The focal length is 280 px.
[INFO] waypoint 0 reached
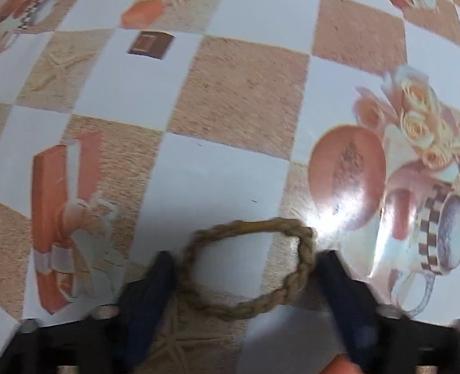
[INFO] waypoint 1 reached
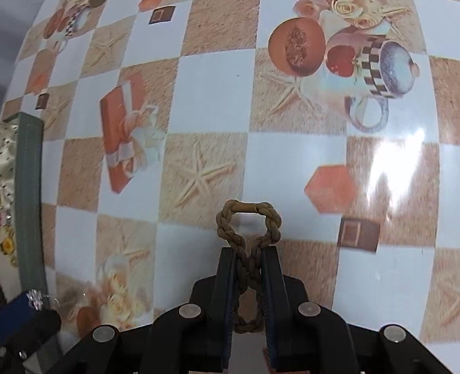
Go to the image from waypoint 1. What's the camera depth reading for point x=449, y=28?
13.9 centimetres.
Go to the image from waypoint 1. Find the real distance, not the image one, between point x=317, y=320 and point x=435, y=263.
12.7 centimetres.
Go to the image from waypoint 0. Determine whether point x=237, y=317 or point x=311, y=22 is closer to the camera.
Point x=237, y=317.
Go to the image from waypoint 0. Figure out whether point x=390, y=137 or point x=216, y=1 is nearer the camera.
Point x=390, y=137.
